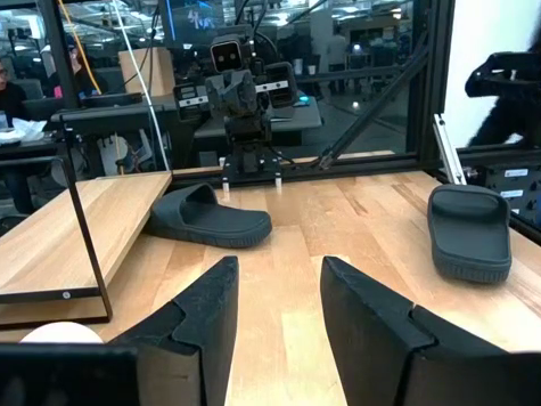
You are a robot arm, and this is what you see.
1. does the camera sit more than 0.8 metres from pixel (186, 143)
yes
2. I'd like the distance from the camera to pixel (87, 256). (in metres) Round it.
0.43 metres
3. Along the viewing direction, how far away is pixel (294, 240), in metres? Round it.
0.53 metres
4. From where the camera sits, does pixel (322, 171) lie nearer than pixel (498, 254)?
no
